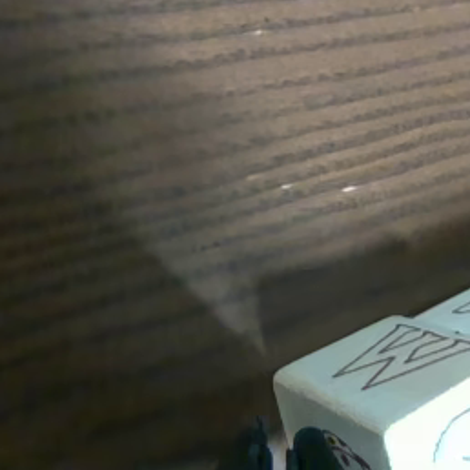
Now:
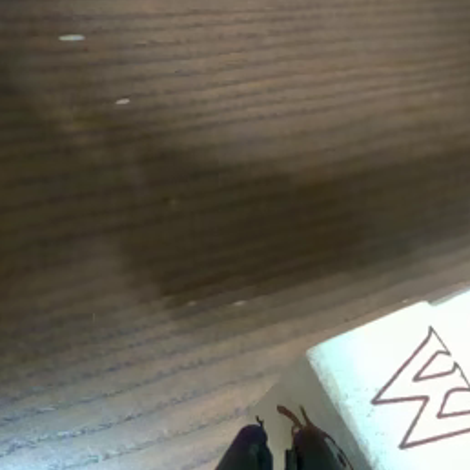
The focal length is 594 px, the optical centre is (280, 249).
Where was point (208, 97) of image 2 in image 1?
out of view
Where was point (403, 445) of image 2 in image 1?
moved
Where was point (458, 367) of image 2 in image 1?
moved
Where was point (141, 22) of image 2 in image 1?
out of view
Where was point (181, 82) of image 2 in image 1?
out of view
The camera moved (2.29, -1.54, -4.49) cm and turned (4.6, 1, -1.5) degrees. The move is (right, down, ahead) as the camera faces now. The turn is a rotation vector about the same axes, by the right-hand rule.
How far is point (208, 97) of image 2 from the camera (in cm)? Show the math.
In image 1: out of view, so can't triangulate
Depth ≈ 15.3 cm
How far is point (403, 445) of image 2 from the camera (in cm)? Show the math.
In image 1: it moved, so can't triangulate
Depth ≈ 8.7 cm
